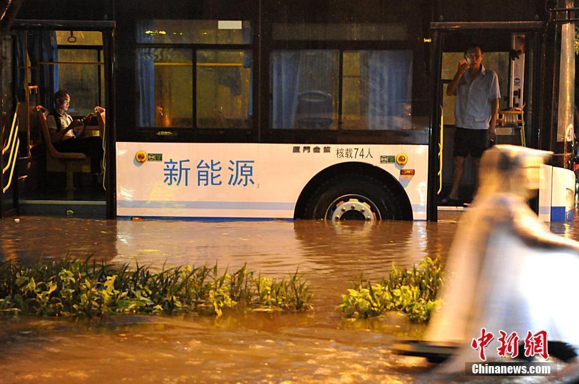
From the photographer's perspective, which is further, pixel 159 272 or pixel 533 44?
pixel 533 44

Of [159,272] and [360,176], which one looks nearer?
[159,272]

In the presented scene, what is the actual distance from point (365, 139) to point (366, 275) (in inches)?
121

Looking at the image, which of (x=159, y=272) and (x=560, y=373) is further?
(x=159, y=272)

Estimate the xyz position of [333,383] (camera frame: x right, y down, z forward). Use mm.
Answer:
(269, 1170, 5582)

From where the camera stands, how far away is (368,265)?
9.30 m

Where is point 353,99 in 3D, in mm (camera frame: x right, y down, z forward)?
(803, -1167, 11477)

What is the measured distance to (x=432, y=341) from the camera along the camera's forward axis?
546cm

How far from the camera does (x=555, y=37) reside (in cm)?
1123

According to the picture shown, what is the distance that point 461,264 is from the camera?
519 centimetres

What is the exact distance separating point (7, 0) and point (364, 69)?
4834 mm

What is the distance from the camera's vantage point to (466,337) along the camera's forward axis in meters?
5.24

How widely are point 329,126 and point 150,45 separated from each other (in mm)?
2499

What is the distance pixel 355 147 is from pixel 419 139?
82cm

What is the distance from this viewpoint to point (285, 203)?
1156 centimetres

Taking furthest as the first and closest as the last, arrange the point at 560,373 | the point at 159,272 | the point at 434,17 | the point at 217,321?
the point at 434,17
the point at 159,272
the point at 217,321
the point at 560,373

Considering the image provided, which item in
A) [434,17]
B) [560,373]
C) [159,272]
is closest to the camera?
[560,373]

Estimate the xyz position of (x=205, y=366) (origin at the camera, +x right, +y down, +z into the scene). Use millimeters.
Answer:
(-543, 1130, 5914)

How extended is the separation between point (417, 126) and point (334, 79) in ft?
3.93

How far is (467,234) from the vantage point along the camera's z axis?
515cm

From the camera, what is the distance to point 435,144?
11.4 metres

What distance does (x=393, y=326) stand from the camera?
7.00 metres

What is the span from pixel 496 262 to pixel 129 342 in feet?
9.09
